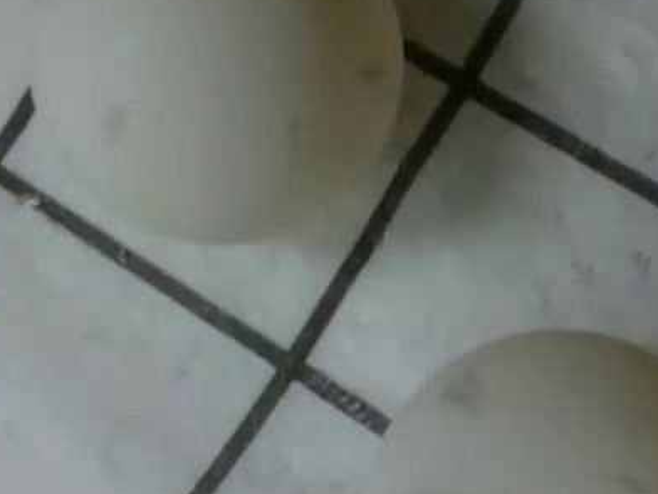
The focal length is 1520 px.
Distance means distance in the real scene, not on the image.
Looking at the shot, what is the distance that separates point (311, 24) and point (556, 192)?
3.8cm

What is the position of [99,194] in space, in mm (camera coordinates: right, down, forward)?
(-24, -6, 163)

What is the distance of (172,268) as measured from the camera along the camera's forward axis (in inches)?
7.37

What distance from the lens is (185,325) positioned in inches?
7.31

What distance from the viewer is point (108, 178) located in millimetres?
159

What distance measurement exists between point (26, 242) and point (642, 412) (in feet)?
0.284

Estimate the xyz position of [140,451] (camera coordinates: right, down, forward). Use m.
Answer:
(-0.022, 0.024, 0.185)

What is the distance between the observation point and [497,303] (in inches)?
6.90

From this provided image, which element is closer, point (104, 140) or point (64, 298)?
point (104, 140)

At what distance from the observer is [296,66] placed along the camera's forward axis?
0.507 feet

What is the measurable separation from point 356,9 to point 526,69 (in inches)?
1.13

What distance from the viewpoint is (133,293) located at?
0.188 m

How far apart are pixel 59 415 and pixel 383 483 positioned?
0.185ft

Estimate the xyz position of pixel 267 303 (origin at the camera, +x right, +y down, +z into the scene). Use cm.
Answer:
(-0.7, 0.7, 18.3)

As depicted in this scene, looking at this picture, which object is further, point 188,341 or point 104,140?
point 188,341

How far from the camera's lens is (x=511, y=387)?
143 millimetres

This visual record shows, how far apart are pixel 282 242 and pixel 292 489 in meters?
0.029

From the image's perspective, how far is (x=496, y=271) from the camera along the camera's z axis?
0.577 ft

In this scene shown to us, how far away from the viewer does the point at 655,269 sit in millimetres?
171

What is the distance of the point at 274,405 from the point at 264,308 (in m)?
0.012
